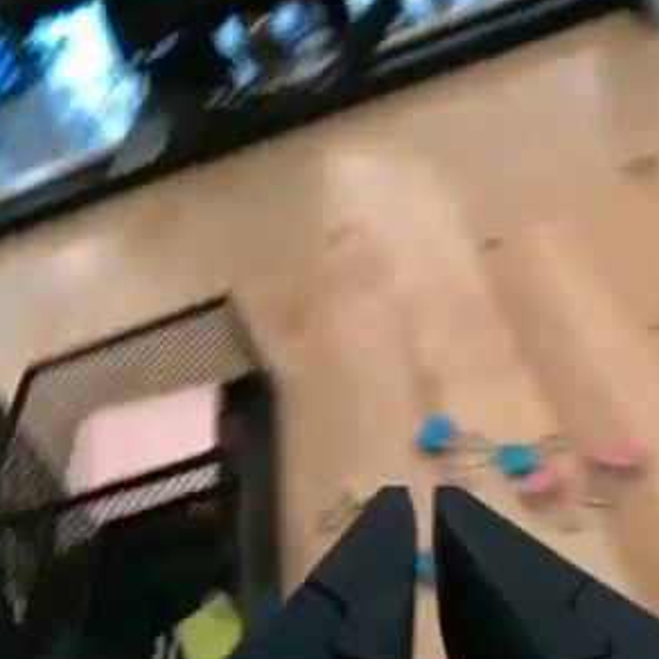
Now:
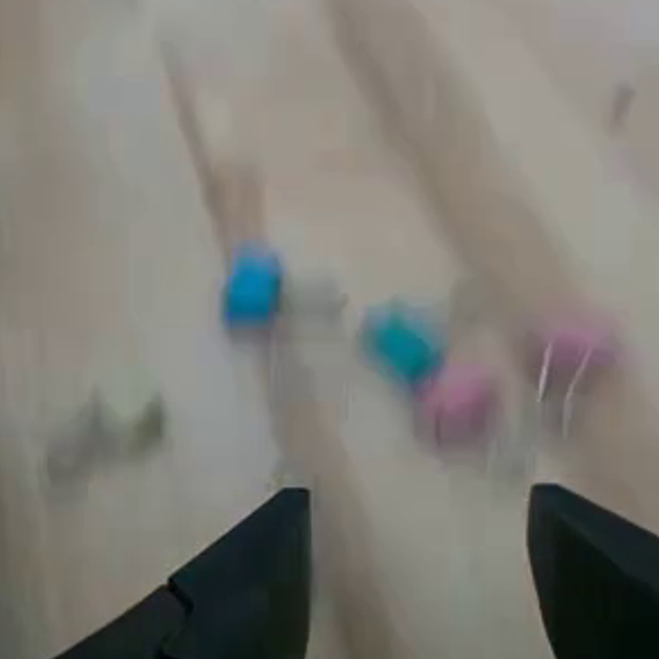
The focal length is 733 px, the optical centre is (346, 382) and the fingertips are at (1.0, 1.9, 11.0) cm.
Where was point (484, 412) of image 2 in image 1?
[555, 496]
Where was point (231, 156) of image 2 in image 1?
[430, 367]
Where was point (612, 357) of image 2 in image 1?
[644, 470]
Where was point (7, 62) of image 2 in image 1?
[313, 323]
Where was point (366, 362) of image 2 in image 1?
[493, 472]
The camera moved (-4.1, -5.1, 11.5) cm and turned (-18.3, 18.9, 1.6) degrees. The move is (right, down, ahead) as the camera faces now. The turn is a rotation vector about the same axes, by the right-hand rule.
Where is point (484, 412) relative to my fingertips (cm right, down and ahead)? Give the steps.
In image 1: (555, 496)
Lens distortion: small
With the camera's turn undone = (555, 496) rotated by (18.3, -18.9, -1.6) degrees = (306, 256)
Shift in x = 306 - 484 = -178 px
Pixels from centre = 306 - 346 = -40 px
Depth = (focal length * move right - pixels from centre * move ahead) / shift = (733 * (-4.1) - (-40) * 11.5) / (-178) = (-3005.3 - (-460)) / (-178) = -2545.3 / (-178) = 14.3 cm
Right of the camera = (x - centre x) * depth / focal length = (484 - 346) * 14.3 / 733 = 2.7 cm
Down from the camera = (y - centre y) * depth / focal length = (412 - 382) * 14.3 / 733 = 0.6 cm
Offset = (right, down, depth) - fingertips = (2.7, 0.6, 14.3) - (1.0, 1.9, 11.0) = (1.7, -1.3, 3.3) cm
Would the fingertips close on that exact spot? no
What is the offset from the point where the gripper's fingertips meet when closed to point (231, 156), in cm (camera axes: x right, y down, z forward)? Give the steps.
In image 1: (430, 367)
Lens distortion: small
With the camera's turn undone = (430, 367) rotated by (18.3, -18.9, -1.6) degrees = (177, 119)
Shift in x = 177 - 231 = -54 px
Pixels from centre = 177 - 346 = -169 px
Depth = (focal length * move right - pixels from centre * move ahead) / shift = (733 * (-4.1) - (-169) * 11.5) / (-54) = (-3005.3 - (-1943.5)) / (-54) = -1061.8 / (-54) = 19.7 cm
Right of the camera = (x - centre x) * depth / focal length = (231 - 346) * 19.7 / 733 = -3.1 cm
Down from the camera = (y - centre y) * depth / focal length = (156 - 382) * 19.7 / 733 = -6.1 cm
Offset = (right, down, depth) - fingertips = (-3.1, -6.1, 19.7) - (1.0, 1.9, 11.0) = (-4.1, -8.0, 8.7) cm
Would the fingertips close on that exact spot? no
